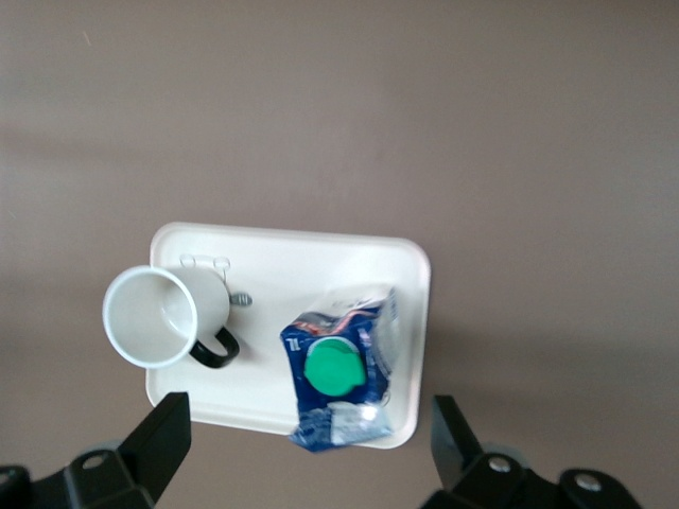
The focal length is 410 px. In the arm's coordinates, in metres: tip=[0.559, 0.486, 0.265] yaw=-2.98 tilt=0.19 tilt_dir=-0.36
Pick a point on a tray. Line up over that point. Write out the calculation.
Tray: at (281, 267)
Where the gripper would land: (355, 336)
Gap right in the picture ≈ -0.096 m
Gap up in the picture ≈ 0.042 m
Picture right, in the arm's axes = (cos(yaw), sin(yaw)) = (cos(-2.98), sin(-2.98)) = (-0.987, -0.161)
Picture up, in the arm's axes = (-sin(yaw), cos(yaw)) = (0.161, -0.987)
Move = gap right · picture right + gap up · picture up = -0.096 · (-0.987, -0.161) + 0.042 · (0.161, -0.987) = (0.102, -0.026) m
New position = tip + move = (0.559, 0.486) + (0.102, -0.026) = (0.661, 0.460) m
Distance to move = √(0.102² + (-0.026)²) = 0.105 m
Lined up already (within 0.02 m)? 0.105 ≥ 0.02, so no
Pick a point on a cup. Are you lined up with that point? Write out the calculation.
Cup: at (159, 310)
Where the gripper would land: (355, 336)
Gap right in the picture ≈ -0.222 m
Gap up in the picture ≈ -0.002 m
Picture right, in the arm's axes = (cos(yaw), sin(yaw)) = (cos(-2.98), sin(-2.98)) = (-0.987, -0.161)
Picture up, in the arm's axes = (-sin(yaw), cos(yaw)) = (0.161, -0.987)
Move = gap right · picture right + gap up · picture up = -0.222 · (-0.987, -0.161) + (-0.002) · (0.161, -0.987) = (0.219, 0.038) m
New position = tip + move = (0.559, 0.486) + (0.219, 0.038) = (0.778, 0.524) m
Distance to move = √(0.219² + 0.038²) = 0.222 m
Lined up (within 0.02 m)? 0.222 ≥ 0.02, so no
